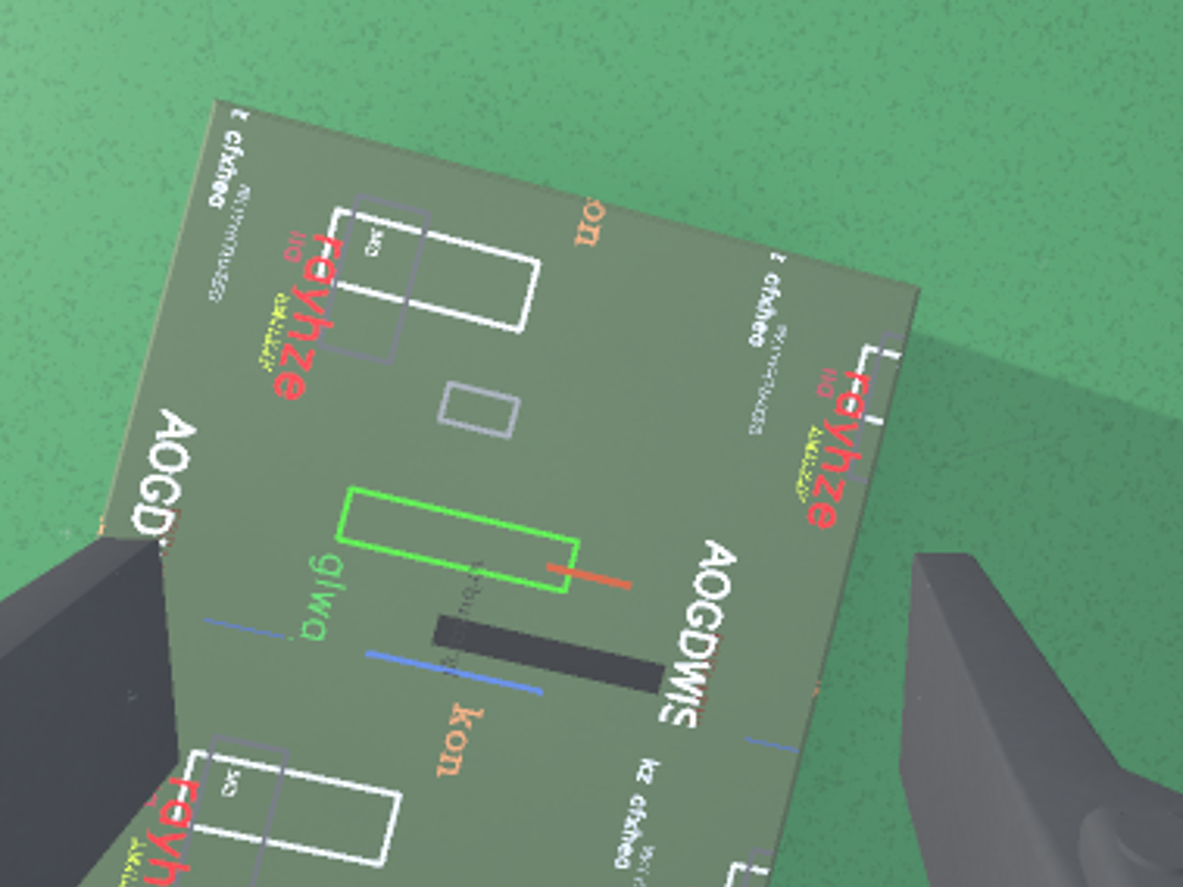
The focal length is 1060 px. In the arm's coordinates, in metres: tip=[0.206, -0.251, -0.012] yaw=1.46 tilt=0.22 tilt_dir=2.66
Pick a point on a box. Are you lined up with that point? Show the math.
Box: at (485, 585)
Spot straight below the gripper: (561, 578)
Offset right in the picture ~ -0.009 m
Offset up in the picture ~ 0.000 m
Picture right, in the arm's axes = (cos(yaw), sin(yaw)) = (cos(1.46), sin(1.46)) = (0.111, 0.994)
Picture up, in the arm's axes = (-sin(yaw), cos(yaw)) = (-0.994, 0.111)
Move = offset right * picture right + offset up * picture up = -0.009 * (0.111, 0.994) + 0.000 * (-0.994, 0.111) = (-0.001, -0.009) m
New position = tip + move = (0.206, -0.251) + (-0.001, -0.009) = (0.205, -0.260) m
Length of the move = sqrt((-0.001)**2 + (-0.009)**2) = 0.009 m
Lined up (within 0.02 m)? 0.009 < 0.02, so yes
